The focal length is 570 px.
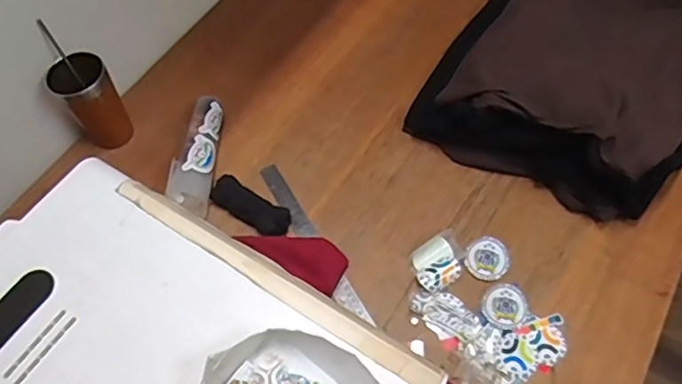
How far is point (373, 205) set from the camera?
0.860 meters

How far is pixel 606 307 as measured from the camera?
760mm

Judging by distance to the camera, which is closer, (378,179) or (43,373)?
(43,373)

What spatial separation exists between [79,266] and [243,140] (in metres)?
0.358

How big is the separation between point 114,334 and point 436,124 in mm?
541

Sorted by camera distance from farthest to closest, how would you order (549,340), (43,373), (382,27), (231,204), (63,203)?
(382,27)
(231,204)
(549,340)
(63,203)
(43,373)

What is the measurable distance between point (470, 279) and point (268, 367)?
334mm

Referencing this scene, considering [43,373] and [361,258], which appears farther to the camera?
[361,258]

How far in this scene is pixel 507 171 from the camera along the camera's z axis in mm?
871

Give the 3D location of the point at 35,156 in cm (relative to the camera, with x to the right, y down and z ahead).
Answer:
(-49.5, -5.8, 92.8)

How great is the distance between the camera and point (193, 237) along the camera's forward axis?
644 mm

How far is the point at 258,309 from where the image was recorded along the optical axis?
59.9 centimetres

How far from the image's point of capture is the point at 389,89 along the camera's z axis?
0.999 meters

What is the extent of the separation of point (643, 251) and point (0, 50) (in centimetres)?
98.8

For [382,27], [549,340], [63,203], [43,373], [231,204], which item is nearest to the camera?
[43,373]

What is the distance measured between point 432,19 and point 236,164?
0.452 m

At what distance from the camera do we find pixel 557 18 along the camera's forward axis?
921 millimetres

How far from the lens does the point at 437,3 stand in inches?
41.84

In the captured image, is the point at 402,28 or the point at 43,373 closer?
the point at 43,373

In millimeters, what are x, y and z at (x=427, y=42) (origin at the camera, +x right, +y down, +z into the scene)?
(154, -267, 1019)

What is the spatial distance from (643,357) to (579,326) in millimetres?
83

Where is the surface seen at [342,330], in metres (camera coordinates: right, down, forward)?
(0.001, 0.142, 0.590)

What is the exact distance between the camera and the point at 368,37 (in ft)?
3.363
